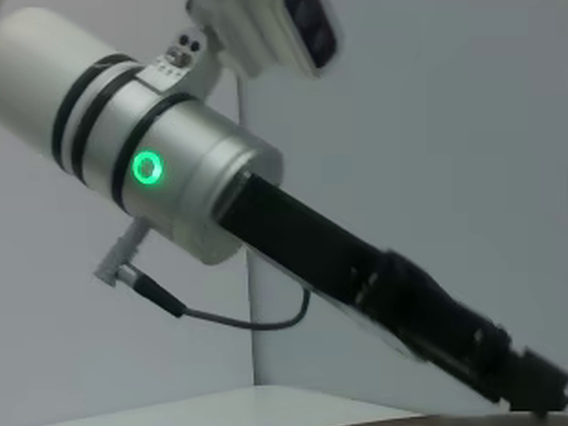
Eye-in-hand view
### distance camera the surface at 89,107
487 mm, roughly.

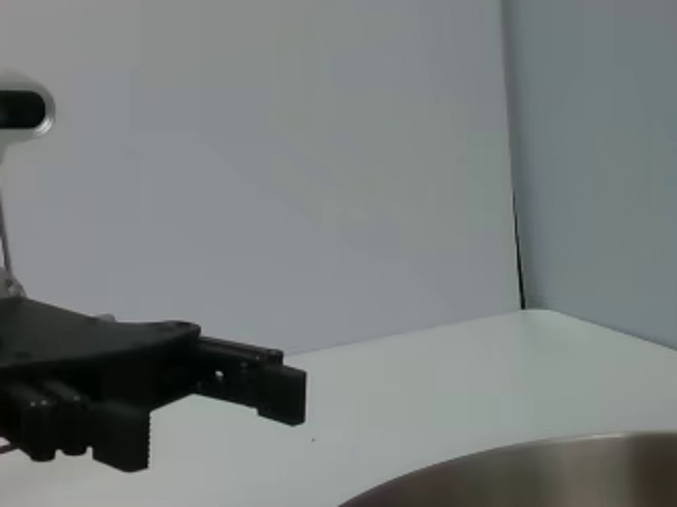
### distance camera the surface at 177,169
912 mm, roughly.

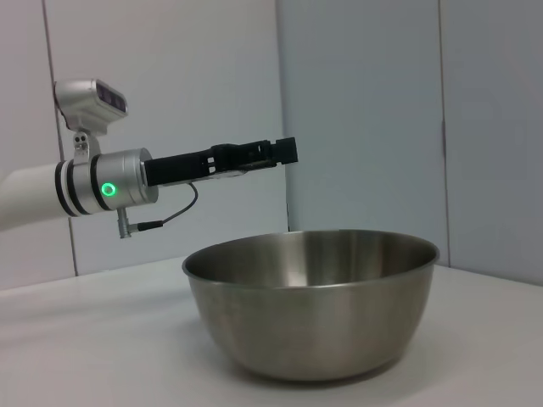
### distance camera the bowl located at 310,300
349 mm, roughly.

